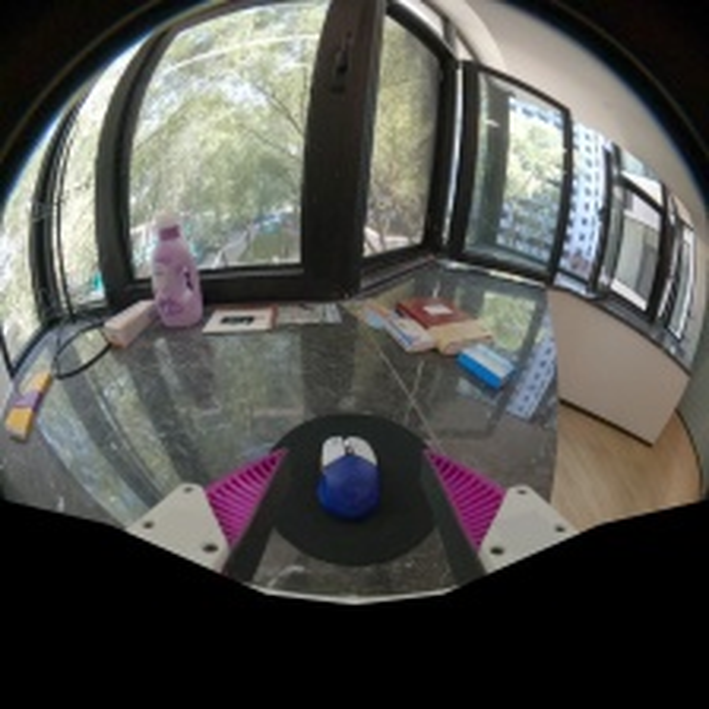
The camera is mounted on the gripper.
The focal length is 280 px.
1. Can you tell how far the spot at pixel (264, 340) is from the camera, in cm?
54.1
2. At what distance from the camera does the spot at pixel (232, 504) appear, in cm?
9.2
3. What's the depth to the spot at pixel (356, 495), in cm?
25.3
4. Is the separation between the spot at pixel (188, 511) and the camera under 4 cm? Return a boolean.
false
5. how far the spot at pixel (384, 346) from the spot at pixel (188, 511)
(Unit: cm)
50.1
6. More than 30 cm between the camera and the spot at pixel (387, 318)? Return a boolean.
true
